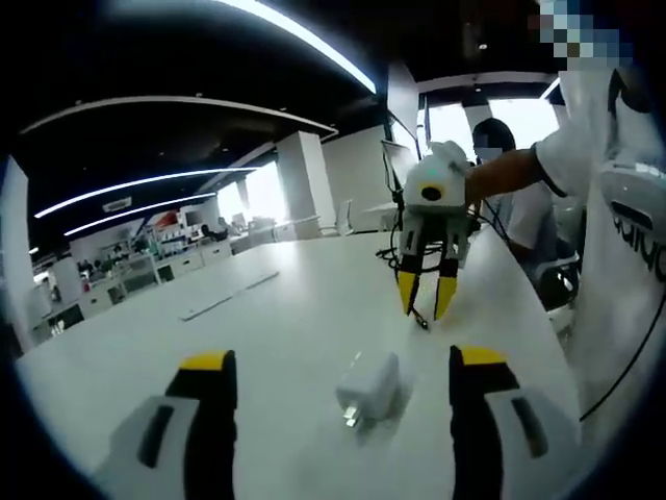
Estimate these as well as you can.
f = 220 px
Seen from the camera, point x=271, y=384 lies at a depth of 0.18 meters.
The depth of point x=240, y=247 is 2.66 meters.
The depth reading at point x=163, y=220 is 4.88 meters.
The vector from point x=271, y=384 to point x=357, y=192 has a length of 5.59 meters.
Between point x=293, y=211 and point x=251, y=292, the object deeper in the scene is point x=293, y=211.
